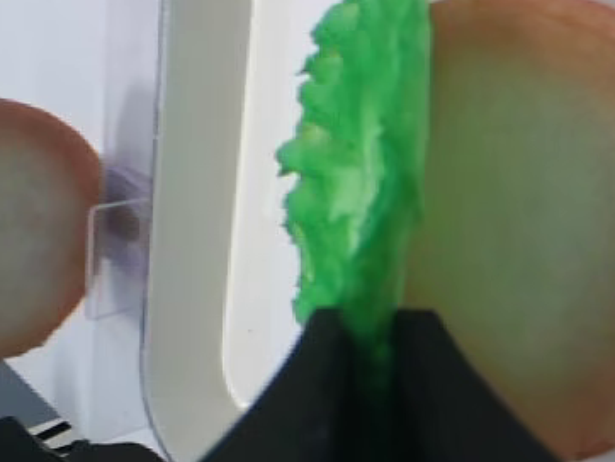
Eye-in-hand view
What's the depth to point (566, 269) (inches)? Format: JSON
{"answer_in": 6.2}
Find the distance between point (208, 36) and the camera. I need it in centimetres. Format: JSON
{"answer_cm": 23.9}
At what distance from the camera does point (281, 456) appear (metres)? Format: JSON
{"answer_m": 0.081}
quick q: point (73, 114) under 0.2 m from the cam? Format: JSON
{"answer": false}
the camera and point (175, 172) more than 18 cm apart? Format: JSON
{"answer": true}
